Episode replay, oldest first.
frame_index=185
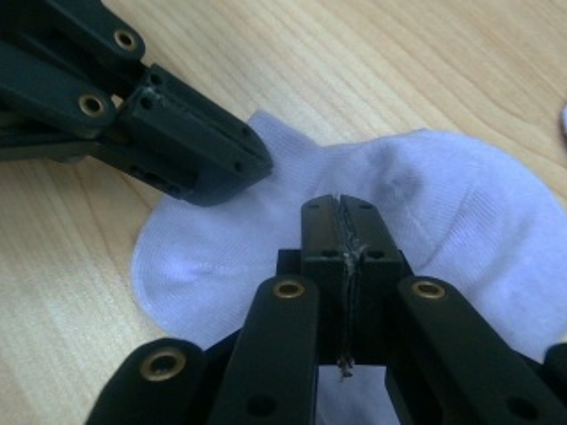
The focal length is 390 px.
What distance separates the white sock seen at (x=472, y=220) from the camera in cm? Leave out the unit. 11.0
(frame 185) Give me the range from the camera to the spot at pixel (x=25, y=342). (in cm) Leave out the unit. 10.8
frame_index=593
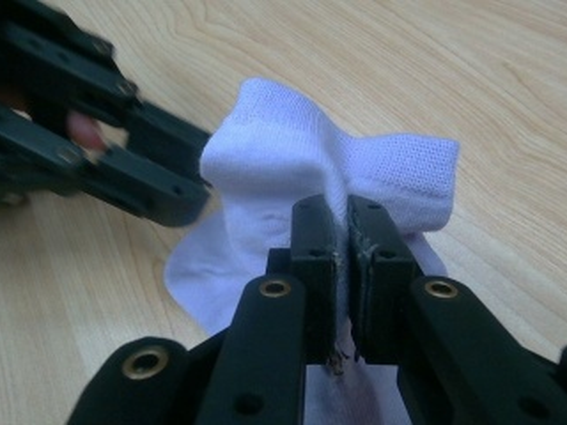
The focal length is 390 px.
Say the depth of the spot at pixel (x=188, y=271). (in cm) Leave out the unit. 18.0
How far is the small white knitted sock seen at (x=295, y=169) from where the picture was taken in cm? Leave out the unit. 10.4
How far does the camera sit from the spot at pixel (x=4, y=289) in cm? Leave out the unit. 19.6
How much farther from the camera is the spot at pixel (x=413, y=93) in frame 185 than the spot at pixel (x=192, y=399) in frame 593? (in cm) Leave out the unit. 8.1
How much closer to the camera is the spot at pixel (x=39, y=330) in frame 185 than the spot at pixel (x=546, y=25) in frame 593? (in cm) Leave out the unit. 12.5
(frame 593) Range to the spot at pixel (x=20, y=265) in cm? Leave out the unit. 20.3
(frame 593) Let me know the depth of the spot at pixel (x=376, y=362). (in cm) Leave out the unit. 7.9
